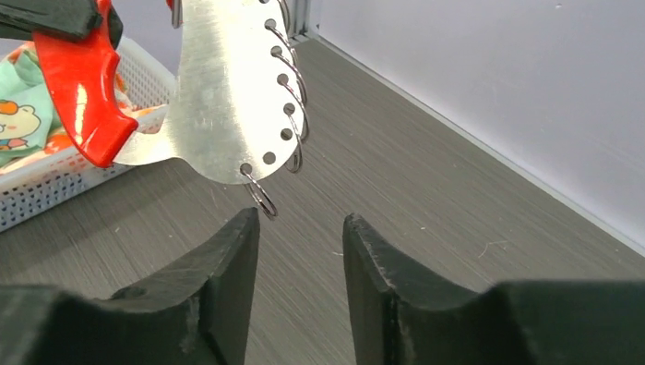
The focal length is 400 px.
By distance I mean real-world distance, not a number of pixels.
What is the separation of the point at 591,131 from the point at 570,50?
0.392ft

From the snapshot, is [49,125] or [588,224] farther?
[588,224]

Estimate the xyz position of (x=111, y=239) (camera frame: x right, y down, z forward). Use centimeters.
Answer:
(-26.6, 7.2, 49.2)

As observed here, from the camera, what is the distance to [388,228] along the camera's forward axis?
554 mm

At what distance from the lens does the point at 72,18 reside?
0.420ft

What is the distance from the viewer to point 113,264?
0.470 m

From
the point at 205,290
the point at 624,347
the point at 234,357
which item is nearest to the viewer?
the point at 624,347

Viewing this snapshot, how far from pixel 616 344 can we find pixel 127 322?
4.7 centimetres

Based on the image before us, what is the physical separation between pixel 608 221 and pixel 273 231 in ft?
1.628

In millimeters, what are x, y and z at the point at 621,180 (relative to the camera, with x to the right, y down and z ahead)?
(424, -3, 578)

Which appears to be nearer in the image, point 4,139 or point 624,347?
point 624,347

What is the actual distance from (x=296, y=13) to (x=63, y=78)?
828mm

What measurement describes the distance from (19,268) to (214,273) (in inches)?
19.68

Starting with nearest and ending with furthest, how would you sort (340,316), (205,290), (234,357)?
1. (205,290)
2. (234,357)
3. (340,316)

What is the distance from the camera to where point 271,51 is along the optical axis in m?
0.131

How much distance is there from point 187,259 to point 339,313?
0.395 m

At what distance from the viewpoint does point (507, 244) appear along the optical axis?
558mm

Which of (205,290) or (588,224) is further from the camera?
(588,224)

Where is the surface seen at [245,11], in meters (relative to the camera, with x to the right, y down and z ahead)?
(-0.026, -0.057, 0.130)

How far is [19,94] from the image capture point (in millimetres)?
511

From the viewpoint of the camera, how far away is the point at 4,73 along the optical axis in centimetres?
51.7

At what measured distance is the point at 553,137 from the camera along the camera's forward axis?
2.035ft

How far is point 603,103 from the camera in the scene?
549mm
